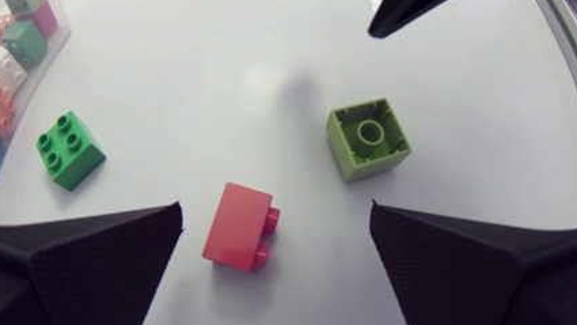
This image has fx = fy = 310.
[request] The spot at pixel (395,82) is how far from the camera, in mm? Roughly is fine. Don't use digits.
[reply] One hundred eighty-three millimetres.
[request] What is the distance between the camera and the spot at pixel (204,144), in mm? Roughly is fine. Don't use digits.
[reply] One hundred sixty-one millimetres.
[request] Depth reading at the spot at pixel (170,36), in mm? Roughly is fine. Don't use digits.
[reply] One hundred ninety millimetres.
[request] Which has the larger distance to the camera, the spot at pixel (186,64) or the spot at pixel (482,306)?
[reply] The spot at pixel (186,64).
